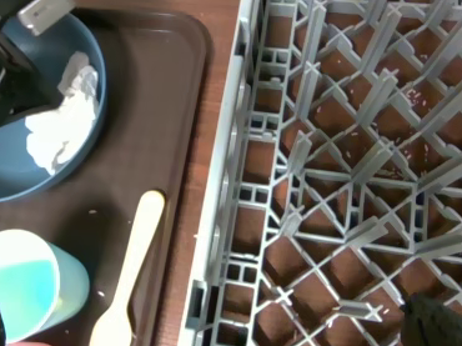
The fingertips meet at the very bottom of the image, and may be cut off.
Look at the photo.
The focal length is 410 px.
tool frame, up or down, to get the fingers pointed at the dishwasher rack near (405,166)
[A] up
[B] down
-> [B] down
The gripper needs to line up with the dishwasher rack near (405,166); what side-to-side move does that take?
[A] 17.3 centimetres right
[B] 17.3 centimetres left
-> [A] 17.3 centimetres right
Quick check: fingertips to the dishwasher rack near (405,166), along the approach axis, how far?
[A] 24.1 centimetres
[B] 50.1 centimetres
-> [A] 24.1 centimetres
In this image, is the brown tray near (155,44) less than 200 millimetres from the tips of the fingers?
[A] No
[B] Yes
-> [A] No
